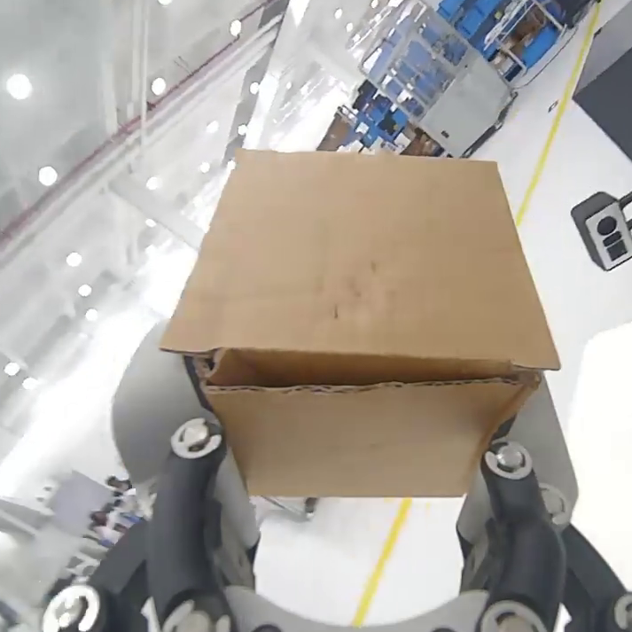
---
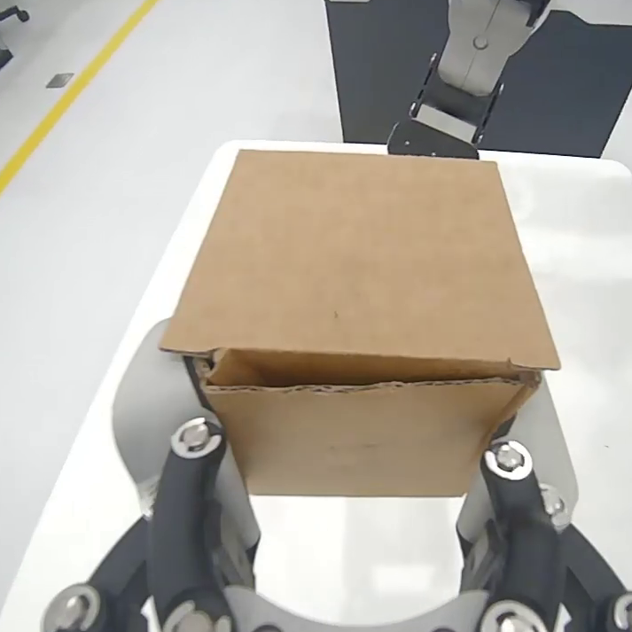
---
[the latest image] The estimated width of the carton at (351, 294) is 8cm.
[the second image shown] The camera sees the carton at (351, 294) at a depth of 10cm.
